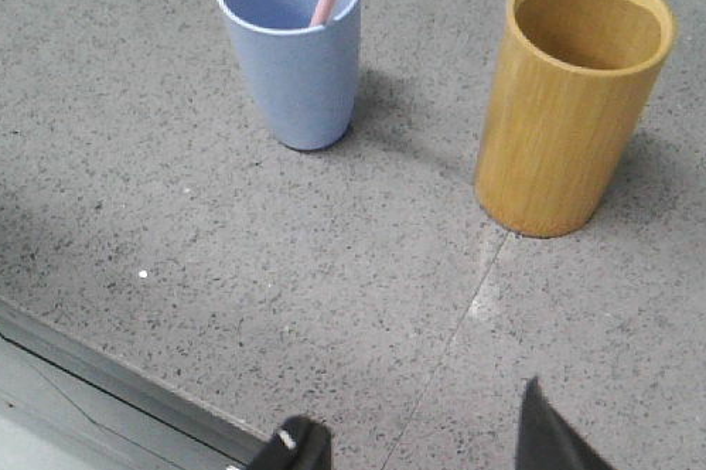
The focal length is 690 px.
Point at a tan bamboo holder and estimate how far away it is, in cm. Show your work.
Position in the image: (589, 33)
Opposite edges: (495, 69), (633, 131)
Size in the image = √((633 - 495)² + (131 - 69)²) = 151 px
Actual size ≈ 7.9 cm
Distance from the camera = focal length × actual size / size in the image = 690 × 7.9 / 151 = 36.1 cm
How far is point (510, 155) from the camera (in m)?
0.38
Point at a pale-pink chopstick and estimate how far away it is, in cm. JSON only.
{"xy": [321, 7], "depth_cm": 35.2}
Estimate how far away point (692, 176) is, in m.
0.46
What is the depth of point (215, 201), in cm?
43.5
